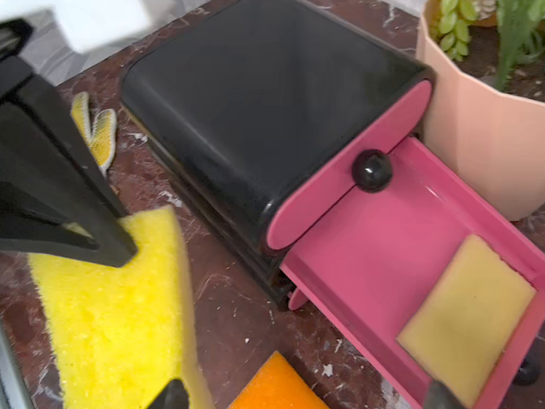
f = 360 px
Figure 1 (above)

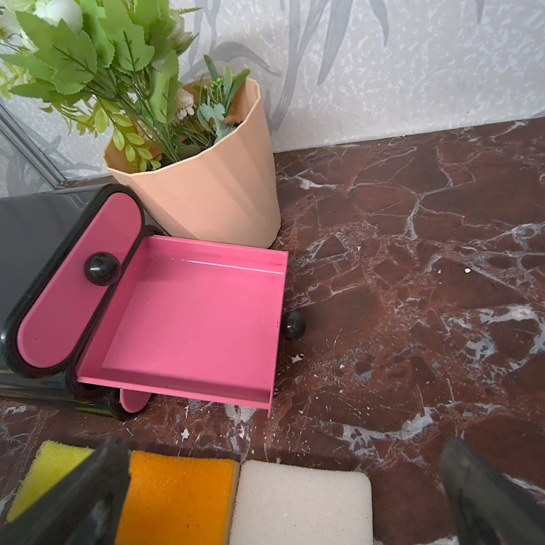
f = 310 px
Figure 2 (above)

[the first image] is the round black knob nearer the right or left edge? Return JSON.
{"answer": "right"}

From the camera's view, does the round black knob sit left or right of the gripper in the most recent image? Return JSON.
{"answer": "left"}

